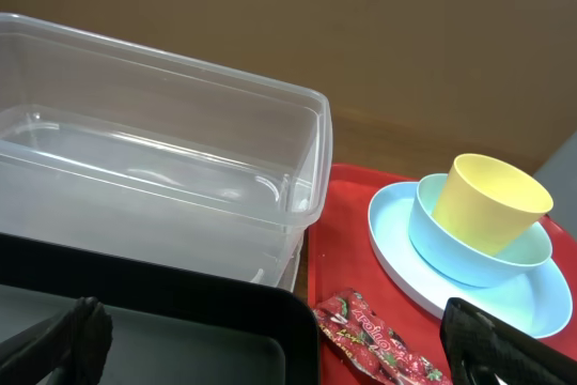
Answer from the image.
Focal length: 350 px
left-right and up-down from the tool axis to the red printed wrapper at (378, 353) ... 6.8 centimetres right, 12.4 centimetres down
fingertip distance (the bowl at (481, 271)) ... 25.5 centimetres
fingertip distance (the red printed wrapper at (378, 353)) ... 16.7 centimetres
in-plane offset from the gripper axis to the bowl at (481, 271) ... 16.9 centimetres right, 11.0 centimetres down
